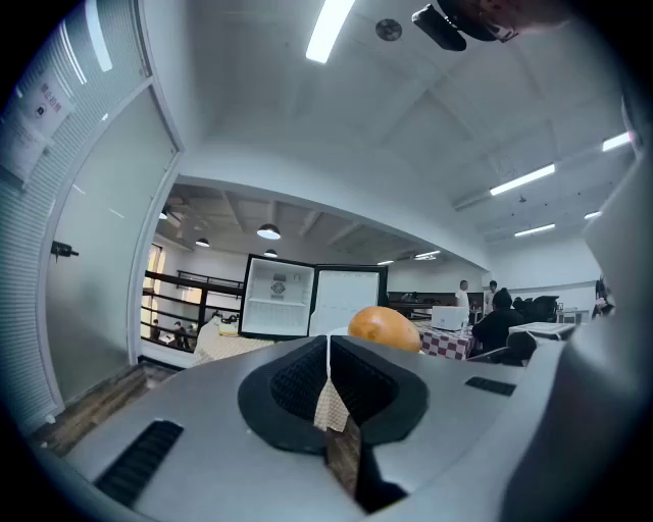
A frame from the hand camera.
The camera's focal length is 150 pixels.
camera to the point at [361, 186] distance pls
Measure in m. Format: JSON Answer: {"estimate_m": 2.2}
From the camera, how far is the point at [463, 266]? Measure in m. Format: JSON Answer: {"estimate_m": 4.2}
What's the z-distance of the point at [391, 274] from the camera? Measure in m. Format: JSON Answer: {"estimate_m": 5.4}
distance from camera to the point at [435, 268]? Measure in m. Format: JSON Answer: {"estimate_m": 4.7}
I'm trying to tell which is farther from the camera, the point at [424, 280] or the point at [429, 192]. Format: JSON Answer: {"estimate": "point at [424, 280]"}
